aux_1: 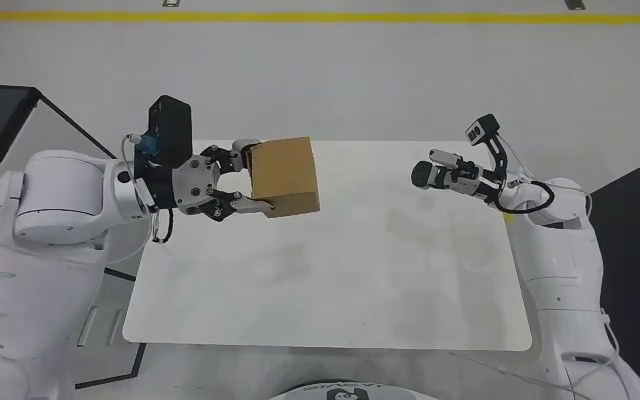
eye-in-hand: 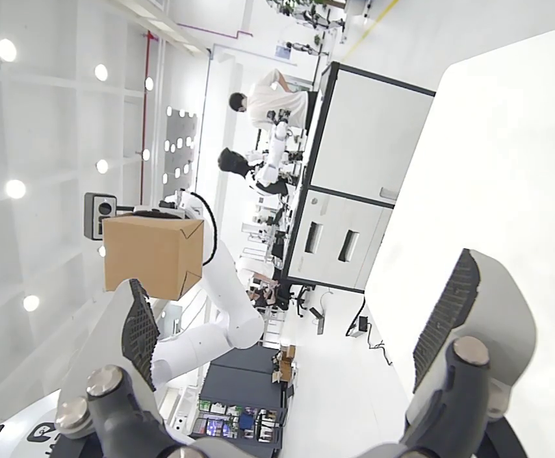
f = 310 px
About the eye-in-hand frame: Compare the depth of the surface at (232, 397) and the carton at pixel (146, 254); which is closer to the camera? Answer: carton at pixel (146, 254)
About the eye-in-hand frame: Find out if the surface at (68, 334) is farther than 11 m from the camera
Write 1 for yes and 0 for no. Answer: 0
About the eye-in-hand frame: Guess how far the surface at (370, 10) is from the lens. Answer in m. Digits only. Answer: 4.87
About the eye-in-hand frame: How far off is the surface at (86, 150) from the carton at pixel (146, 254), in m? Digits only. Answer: 5.31
